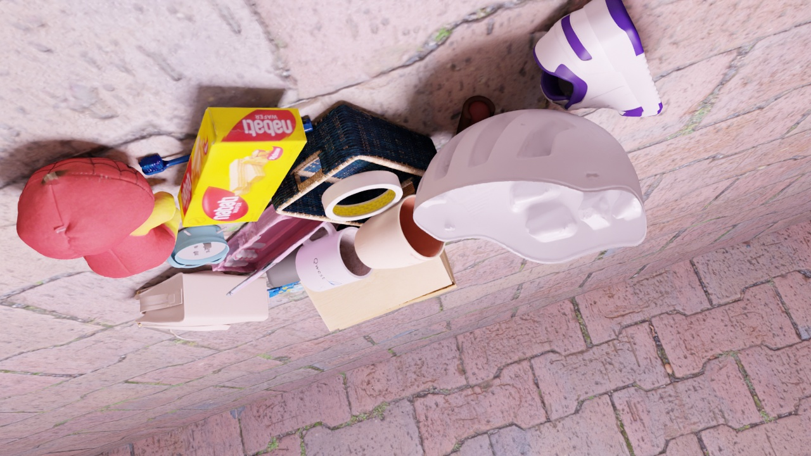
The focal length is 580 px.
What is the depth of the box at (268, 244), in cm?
87.8
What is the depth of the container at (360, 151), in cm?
72.7
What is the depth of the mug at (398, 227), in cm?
76.7
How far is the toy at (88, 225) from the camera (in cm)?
63.5
